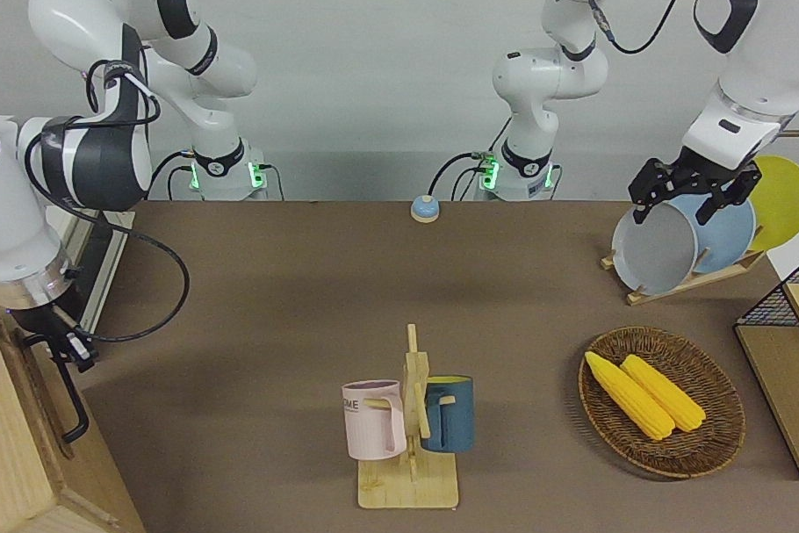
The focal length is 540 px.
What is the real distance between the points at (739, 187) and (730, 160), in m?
0.165
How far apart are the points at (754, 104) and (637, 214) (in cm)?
20.8
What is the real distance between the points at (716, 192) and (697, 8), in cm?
22.7
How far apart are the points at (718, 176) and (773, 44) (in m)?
0.165
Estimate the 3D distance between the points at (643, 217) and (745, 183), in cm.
12.5
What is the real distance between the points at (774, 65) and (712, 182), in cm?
17.9
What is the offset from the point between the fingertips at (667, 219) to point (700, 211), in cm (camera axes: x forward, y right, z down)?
-0.7, 4.3, -1.2
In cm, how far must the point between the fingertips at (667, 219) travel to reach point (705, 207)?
4.9
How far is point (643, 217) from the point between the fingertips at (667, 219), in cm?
5.2
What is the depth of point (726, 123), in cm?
58.3
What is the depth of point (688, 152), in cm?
66.4
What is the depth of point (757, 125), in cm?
57.8
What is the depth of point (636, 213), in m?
0.753
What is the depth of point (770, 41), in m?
0.527
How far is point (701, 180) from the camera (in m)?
0.693
